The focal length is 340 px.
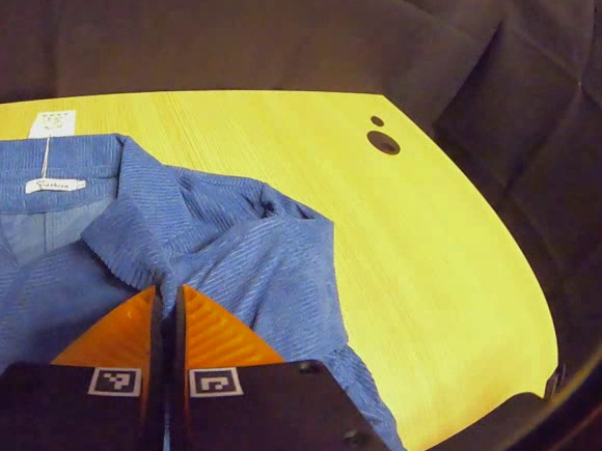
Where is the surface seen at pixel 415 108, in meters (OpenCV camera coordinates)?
(0.260, -0.253, 0.635)

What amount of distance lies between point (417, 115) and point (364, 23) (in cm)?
33.0

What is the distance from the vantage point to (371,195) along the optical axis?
0.37 m

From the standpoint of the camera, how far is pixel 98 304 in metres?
0.16

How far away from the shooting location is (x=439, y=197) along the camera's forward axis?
1.372ft

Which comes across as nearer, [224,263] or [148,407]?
[148,407]

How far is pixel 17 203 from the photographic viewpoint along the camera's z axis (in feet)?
0.62

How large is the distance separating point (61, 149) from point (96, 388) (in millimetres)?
254

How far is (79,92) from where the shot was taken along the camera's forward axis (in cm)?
28.9

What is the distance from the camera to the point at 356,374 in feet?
0.68

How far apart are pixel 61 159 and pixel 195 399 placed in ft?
0.85

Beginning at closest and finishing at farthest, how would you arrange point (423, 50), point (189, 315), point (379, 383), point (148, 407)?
point (148, 407)
point (189, 315)
point (379, 383)
point (423, 50)

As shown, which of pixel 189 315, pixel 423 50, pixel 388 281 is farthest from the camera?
pixel 423 50

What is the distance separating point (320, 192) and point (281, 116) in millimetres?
143

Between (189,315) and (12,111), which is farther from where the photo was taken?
(12,111)

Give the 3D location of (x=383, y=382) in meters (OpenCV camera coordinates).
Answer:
(0.080, 0.142, 0.239)

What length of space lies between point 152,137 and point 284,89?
0.22m

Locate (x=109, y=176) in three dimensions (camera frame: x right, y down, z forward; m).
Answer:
(-0.159, -0.045, 0.241)

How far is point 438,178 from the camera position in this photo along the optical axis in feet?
1.47

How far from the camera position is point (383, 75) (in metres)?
0.50

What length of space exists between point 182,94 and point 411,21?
38.2 cm

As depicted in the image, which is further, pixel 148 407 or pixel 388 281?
pixel 388 281

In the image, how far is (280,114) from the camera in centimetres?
41.3
